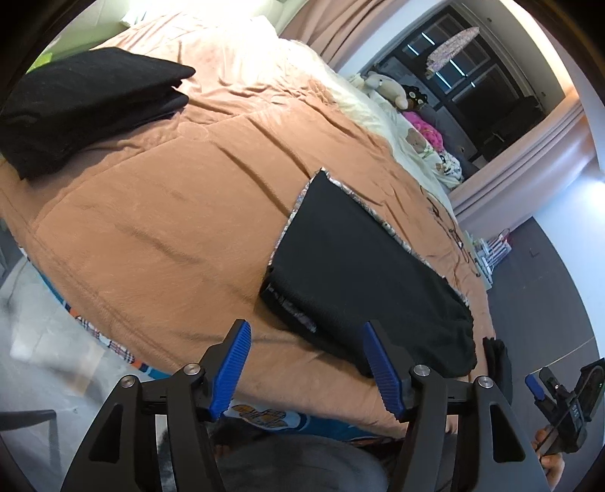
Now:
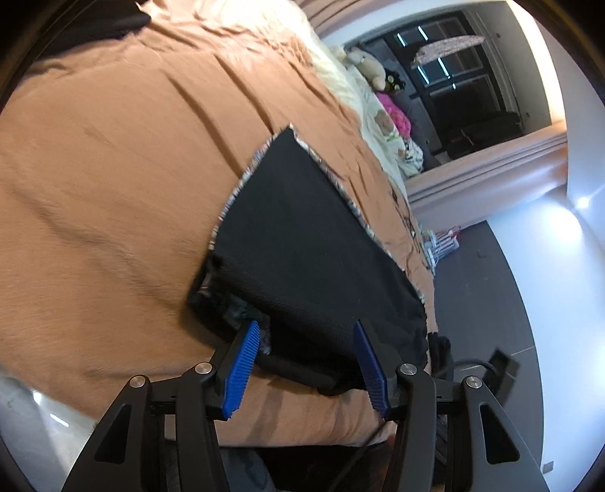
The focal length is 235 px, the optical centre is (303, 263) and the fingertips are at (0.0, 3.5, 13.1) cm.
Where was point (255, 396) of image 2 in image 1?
[305, 365]
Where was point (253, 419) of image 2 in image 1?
[302, 382]
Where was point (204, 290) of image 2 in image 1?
[270, 288]
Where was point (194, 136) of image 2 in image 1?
[248, 190]
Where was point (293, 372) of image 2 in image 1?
[335, 351]
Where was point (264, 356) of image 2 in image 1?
[310, 334]
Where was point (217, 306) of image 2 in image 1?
[278, 298]
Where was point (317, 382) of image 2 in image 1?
[356, 363]
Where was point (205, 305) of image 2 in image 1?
[271, 297]
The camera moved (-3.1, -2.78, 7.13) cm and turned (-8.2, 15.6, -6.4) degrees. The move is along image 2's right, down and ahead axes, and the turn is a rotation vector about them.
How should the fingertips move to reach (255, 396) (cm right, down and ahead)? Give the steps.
Same point in image 1: (305, 365)
Lens distortion: too large to triangulate
Estimated depth: about 13.9 cm
Right of the camera: about -3.3 cm
Down from the camera: about 9.1 cm
Offset = (right, down, depth) - fingertips = (-3.3, 9.1, 13.9) - (0.0, 3.5, 13.1) = (-3.3, 5.6, 0.8) cm
Between the fingers? no
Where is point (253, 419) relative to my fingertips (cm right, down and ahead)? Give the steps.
Same point in image 1: (302, 382)
Lens distortion: too large to triangulate
Estimated depth: about 13.3 cm
Right of the camera: about -3.5 cm
Down from the camera: about 10.7 cm
Offset = (right, down, depth) - fingertips = (-3.5, 10.7, 13.3) - (0.0, 3.5, 13.1) = (-3.5, 7.2, 0.2) cm
Between the fingers? no
